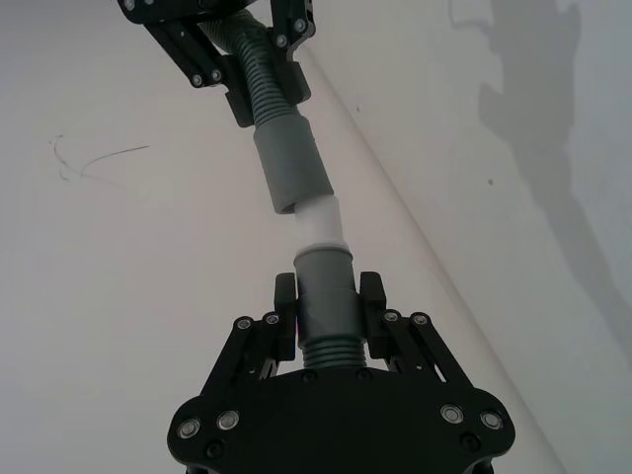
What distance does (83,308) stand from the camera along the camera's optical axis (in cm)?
51.1

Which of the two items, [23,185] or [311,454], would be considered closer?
[311,454]

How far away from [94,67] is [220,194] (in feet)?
1.099

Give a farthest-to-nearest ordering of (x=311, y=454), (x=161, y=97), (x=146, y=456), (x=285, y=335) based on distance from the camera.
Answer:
(x=161, y=97) → (x=146, y=456) → (x=285, y=335) → (x=311, y=454)

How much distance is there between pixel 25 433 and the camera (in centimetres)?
45.7

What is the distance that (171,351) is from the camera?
496 mm

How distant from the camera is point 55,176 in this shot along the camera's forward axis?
580mm

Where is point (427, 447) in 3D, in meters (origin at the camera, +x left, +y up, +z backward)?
(-0.026, -0.049, -0.091)

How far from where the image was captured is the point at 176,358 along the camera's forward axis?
19.40 inches

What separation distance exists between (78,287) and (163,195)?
0.171m

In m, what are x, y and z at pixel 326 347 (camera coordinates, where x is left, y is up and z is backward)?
(-0.004, -0.042, -0.150)

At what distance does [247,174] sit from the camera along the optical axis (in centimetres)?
59.5

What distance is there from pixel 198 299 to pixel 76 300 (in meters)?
0.164

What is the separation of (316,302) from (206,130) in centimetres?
53.2

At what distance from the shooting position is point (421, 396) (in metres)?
0.106

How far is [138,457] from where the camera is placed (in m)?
0.449

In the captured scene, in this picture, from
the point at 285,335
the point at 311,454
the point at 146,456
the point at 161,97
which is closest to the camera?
the point at 311,454

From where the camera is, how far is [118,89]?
642 millimetres

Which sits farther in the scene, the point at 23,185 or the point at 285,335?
the point at 23,185

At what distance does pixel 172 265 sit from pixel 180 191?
116 millimetres

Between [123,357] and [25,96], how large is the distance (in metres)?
0.471

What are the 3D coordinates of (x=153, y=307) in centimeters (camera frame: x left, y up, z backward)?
(21.5, -9.2, -51.6)

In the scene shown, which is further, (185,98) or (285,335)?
(185,98)
